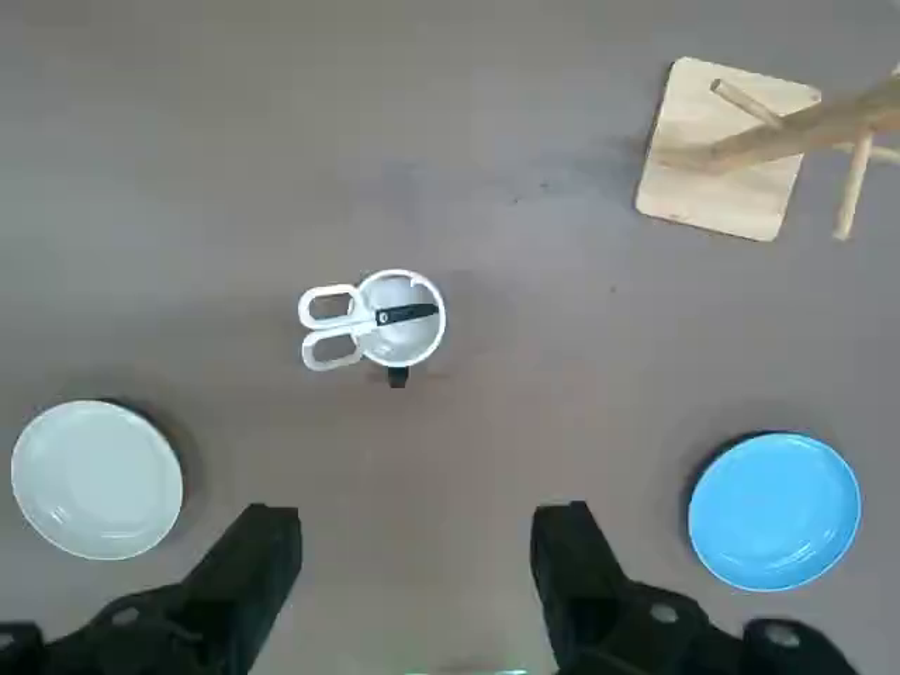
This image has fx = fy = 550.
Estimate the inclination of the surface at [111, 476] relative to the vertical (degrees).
around 89°
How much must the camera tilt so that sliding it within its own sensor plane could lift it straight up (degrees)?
around 80°
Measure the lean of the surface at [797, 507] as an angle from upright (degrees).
around 86°
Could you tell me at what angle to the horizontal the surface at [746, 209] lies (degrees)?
around 1°
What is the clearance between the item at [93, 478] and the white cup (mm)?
around 240 mm
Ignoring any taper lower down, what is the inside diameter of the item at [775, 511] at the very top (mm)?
around 183 mm
